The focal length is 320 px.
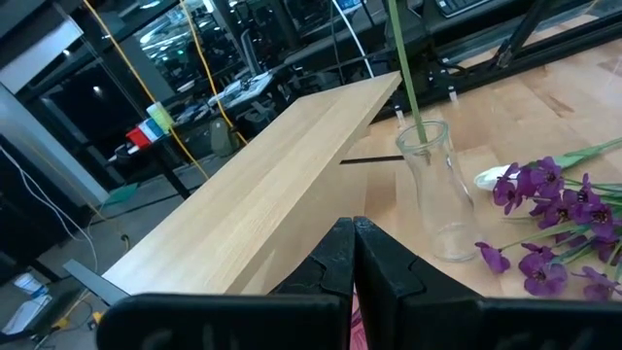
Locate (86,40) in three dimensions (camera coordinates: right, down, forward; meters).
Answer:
(-2.475, -1.498, 3.378)

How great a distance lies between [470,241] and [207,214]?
0.925 ft

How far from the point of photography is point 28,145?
371.1cm

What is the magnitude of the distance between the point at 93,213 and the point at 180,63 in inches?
90.55

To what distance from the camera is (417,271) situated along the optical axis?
2.64 inches

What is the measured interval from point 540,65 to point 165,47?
365.2 cm

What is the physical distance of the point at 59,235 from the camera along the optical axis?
351.8 centimetres

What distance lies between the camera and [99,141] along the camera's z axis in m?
3.996

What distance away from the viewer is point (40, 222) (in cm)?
337.7

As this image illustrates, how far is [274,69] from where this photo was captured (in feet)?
7.680

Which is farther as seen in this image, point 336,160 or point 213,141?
point 213,141

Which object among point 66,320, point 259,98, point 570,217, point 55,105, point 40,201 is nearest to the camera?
point 570,217

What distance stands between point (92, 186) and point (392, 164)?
4.765 metres

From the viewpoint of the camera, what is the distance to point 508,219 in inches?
13.48

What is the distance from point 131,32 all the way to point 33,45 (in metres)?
1.140

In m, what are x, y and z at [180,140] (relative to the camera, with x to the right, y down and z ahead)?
(-0.980, -0.277, 2.300)

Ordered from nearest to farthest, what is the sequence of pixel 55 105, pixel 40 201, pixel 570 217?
1. pixel 570 217
2. pixel 40 201
3. pixel 55 105

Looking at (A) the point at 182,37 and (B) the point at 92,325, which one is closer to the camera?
(B) the point at 92,325

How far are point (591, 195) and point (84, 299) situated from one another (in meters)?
3.256

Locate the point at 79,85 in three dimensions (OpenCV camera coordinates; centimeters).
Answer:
(-274.8, -109.1, 364.3)

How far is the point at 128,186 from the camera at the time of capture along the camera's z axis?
4.444m

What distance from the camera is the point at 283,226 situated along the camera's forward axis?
0.263 meters

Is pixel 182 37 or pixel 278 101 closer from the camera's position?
pixel 278 101
